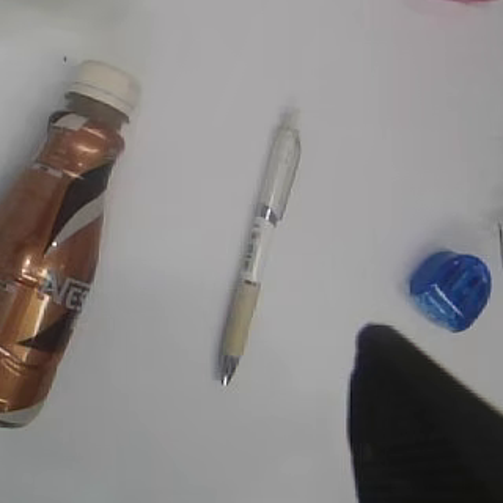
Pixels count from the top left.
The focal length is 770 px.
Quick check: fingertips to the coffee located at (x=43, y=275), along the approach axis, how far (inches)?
7.5 inches
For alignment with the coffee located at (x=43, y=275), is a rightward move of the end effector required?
No
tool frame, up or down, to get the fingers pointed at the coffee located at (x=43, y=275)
Down
